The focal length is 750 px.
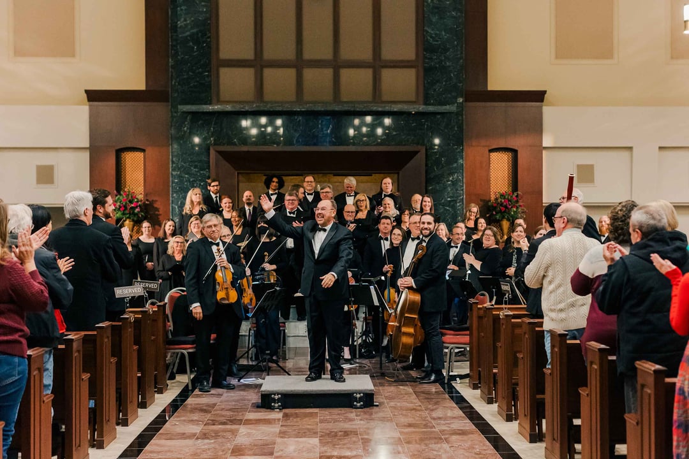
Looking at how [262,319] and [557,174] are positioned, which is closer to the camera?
[262,319]

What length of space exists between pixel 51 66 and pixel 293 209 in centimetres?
693

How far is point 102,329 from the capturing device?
5.27 meters

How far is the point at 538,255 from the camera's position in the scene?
5.34 metres

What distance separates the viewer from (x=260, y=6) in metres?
12.6

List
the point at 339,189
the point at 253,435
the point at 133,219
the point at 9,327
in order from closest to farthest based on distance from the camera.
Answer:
1. the point at 9,327
2. the point at 253,435
3. the point at 133,219
4. the point at 339,189

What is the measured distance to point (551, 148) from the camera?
13727mm

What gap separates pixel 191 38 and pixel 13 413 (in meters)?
10.0

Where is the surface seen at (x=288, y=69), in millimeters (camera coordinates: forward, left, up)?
(12727, 946, 2708)

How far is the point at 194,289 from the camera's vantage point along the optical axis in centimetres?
698

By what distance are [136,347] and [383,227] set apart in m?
3.61

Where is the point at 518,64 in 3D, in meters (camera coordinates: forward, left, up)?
(13.95, -3.24, 3.07)

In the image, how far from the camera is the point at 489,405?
662cm

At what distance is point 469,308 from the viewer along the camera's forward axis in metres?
7.50

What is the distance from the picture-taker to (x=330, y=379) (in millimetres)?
6801

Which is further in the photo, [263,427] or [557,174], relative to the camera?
[557,174]

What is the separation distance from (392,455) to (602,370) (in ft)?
5.27

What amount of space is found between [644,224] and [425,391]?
388 cm

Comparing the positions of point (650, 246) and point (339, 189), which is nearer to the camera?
point (650, 246)

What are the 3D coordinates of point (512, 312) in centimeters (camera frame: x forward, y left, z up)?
(672, -150, -74)

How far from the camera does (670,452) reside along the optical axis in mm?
3348

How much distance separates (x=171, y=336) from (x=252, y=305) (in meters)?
0.89

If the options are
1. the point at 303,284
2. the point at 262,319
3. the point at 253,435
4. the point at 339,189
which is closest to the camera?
the point at 253,435
